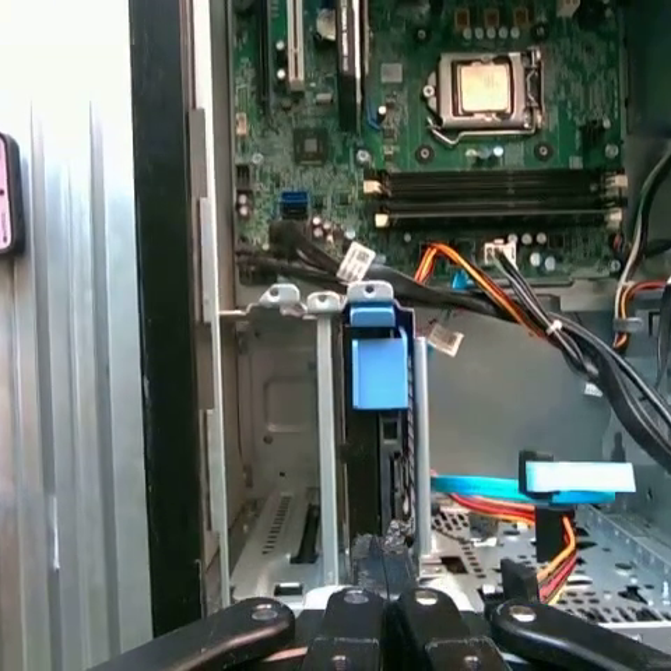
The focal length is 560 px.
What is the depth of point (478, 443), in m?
0.37
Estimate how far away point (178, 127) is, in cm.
19.0
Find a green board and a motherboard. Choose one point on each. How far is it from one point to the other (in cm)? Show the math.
Green board: pixel (580, 56), depth ≈ 34.6 cm
Motherboard: pixel (400, 125), depth ≈ 34.6 cm
Gap across the image ≈ 12.2 cm
Depth gap = 34.6 - 34.6 = 0.0 cm
Total distance = √(gap across the image² + depth gap²) = √(12.2² + 0.0²) = 12.2 cm
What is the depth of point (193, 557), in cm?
19.4
